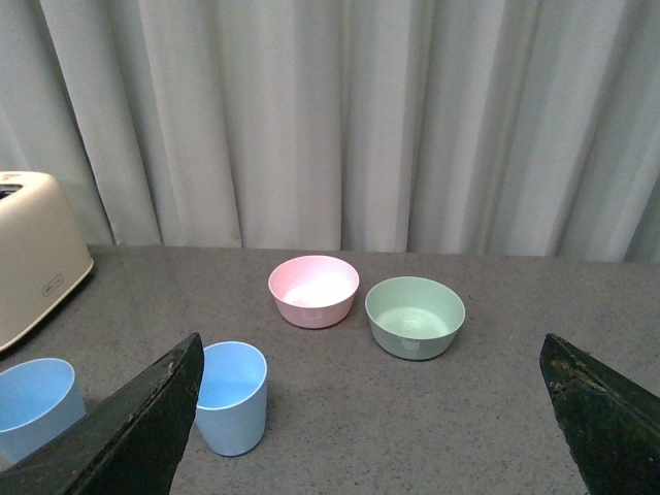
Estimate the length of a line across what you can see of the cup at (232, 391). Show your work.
Physical size ≈ 10.1 cm
Edges: (227, 455), (237, 341)
Size in pixels = √((237 - 227)² + (455 - 341)²) = 114 px
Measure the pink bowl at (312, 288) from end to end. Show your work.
Physical size ≈ 11.3 cm
Edges: (271, 292), (355, 292)
Size in pixels = 355 - 271 = 84 px
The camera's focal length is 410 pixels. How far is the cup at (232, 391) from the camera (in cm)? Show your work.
Depth = focal length × physical size / size in pixels = 410 × 10.1 / 114 = 36.3 cm
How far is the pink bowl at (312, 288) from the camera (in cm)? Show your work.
Depth = focal length × physical size / size in pixels = 410 × 11.3 / 84 = 55.2 cm
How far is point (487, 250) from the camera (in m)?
0.74
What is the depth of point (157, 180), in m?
0.67
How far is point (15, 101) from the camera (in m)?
0.58
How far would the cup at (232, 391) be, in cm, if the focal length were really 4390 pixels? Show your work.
Depth = focal length × physical size / size in pixels = 4390 × 10.1 / 114 = 388.9 cm
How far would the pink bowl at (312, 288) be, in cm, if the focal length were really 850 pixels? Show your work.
Depth = focal length × physical size / size in pixels = 850 × 11.3 / 84 = 114.3 cm
